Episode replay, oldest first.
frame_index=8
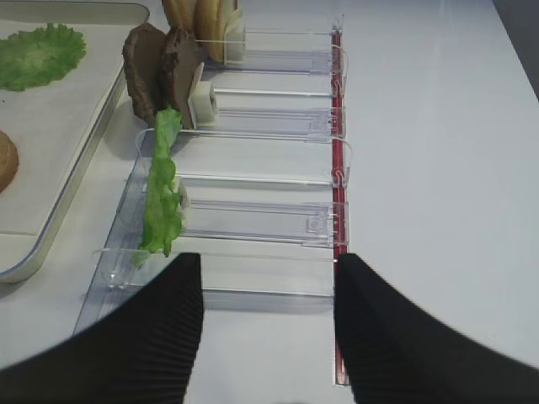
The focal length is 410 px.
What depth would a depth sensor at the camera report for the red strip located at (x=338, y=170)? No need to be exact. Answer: ~374 millimetres
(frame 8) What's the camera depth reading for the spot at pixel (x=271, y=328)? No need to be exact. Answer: ~288 millimetres
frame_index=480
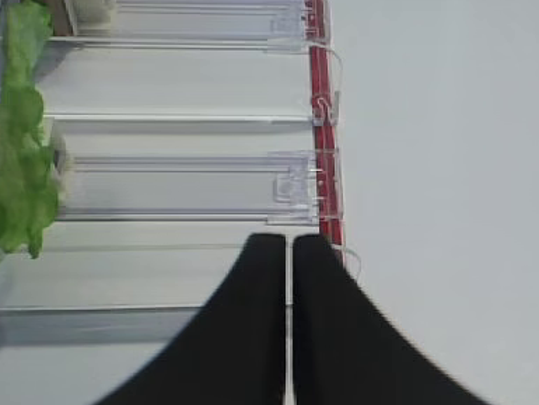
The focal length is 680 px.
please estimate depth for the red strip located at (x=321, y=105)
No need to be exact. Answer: ~370 millimetres
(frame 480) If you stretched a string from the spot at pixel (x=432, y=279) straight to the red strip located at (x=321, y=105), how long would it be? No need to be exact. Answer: ~113 millimetres
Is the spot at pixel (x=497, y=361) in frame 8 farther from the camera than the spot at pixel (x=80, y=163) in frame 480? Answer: No
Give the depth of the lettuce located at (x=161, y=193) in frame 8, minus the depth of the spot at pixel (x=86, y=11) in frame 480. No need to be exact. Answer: -121 millimetres
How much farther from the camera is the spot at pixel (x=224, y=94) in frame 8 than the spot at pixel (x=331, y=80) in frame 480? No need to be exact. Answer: 58 millimetres
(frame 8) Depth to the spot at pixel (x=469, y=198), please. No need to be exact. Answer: ~352 millimetres
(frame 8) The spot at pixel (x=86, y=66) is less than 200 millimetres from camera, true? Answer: No
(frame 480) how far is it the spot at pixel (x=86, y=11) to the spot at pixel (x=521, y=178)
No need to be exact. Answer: ~250 millimetres
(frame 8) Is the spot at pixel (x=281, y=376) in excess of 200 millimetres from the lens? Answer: Yes
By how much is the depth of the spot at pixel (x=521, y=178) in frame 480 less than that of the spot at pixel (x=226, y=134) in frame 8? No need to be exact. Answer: 54 millimetres
